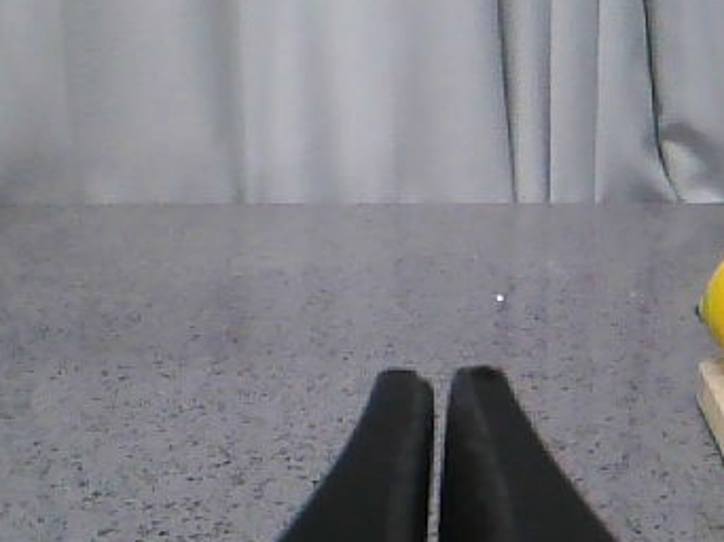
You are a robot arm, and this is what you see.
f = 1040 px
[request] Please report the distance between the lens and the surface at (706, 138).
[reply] From the viewpoint of this photo, the surface at (706, 138) is 71.9 cm away.
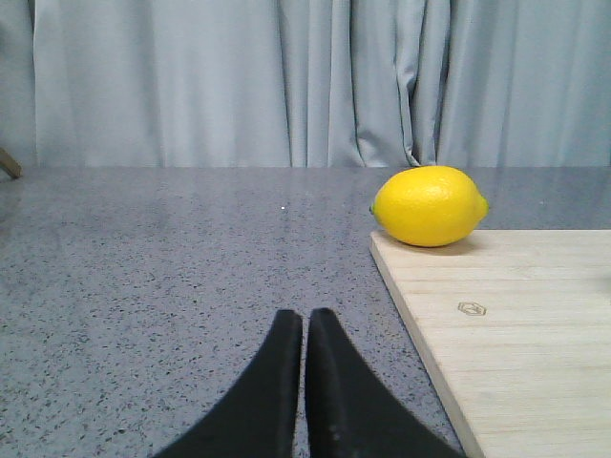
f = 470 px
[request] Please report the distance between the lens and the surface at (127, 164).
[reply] From the viewpoint of this photo, the surface at (127, 164) is 71.4 cm away.
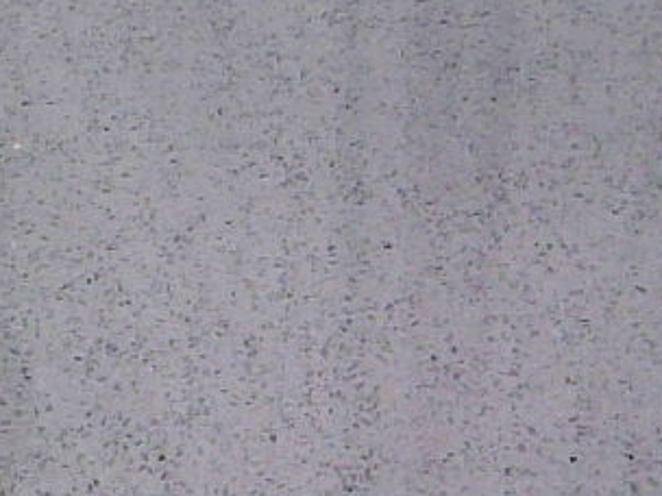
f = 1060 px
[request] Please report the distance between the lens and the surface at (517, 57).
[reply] From the viewpoint of this photo, the surface at (517, 57) is 44.3 cm away.
